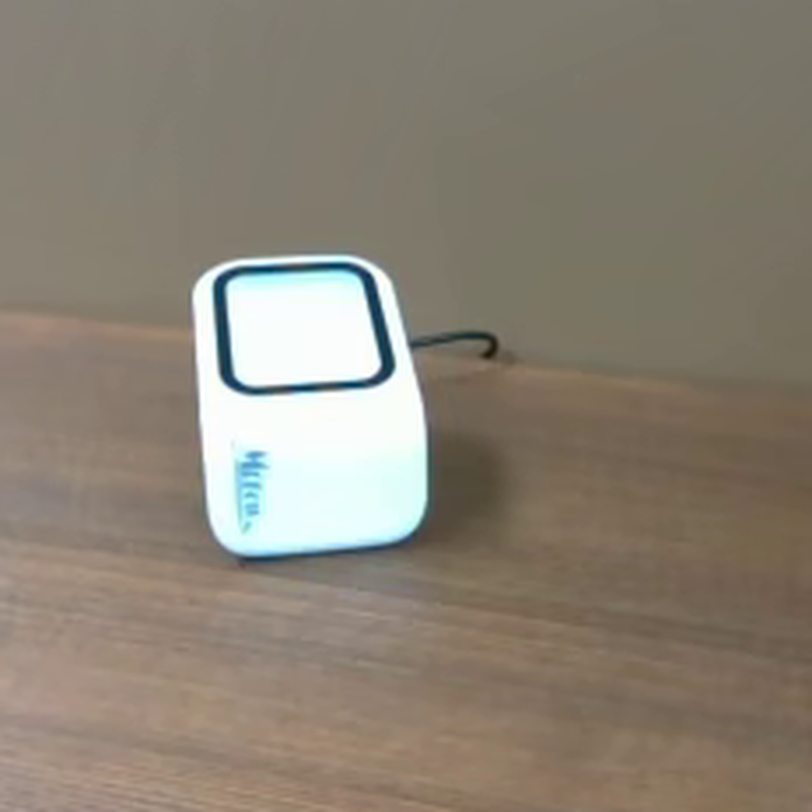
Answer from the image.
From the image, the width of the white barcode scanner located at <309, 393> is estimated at 8.8 centimeters.
